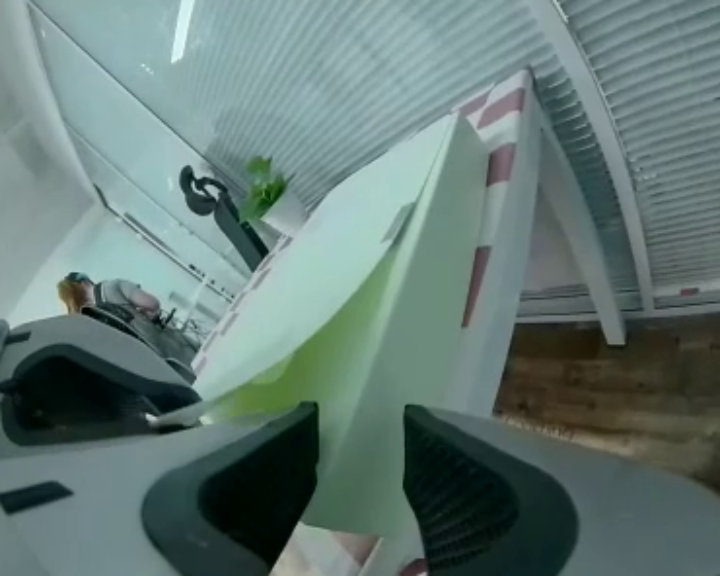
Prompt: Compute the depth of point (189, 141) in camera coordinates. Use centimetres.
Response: 95.2

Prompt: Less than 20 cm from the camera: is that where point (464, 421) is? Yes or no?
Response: yes

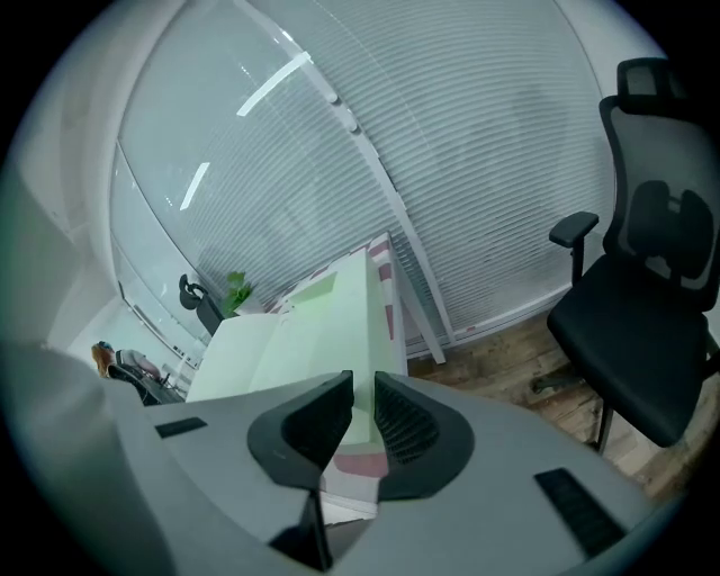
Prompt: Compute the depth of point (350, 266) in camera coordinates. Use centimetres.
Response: 29.8

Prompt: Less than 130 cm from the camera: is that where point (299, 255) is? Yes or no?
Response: yes

